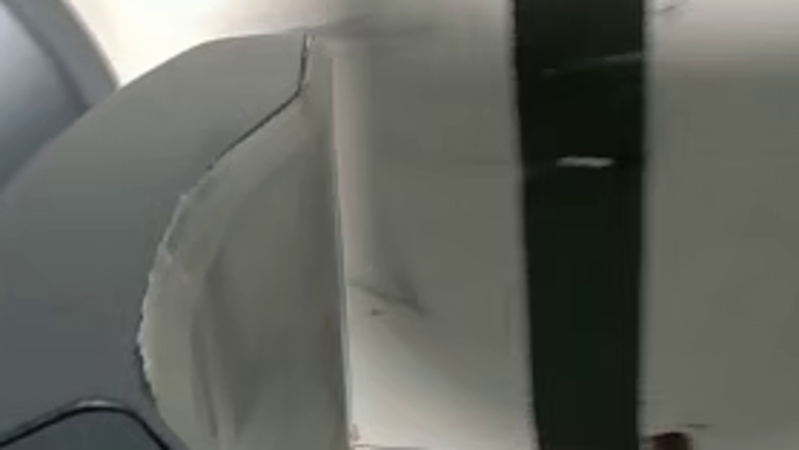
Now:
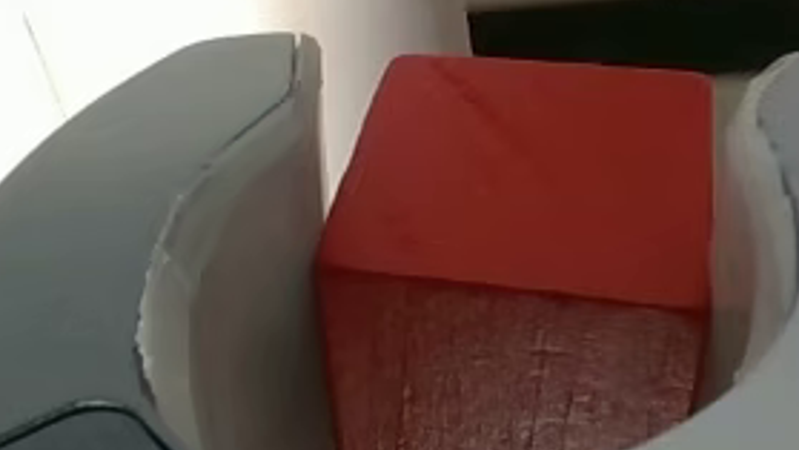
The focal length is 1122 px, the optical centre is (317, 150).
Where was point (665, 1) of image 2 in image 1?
out of view
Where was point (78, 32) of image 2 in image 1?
out of view
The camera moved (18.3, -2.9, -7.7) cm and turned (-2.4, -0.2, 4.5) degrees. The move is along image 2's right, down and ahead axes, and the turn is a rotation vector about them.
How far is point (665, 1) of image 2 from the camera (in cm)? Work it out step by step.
In image 1: out of view, so can't triangulate
Estimated depth ≈ 18.2 cm
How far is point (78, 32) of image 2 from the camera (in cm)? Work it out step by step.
In image 1: out of view, so can't triangulate
Estimated depth ≈ 20.3 cm
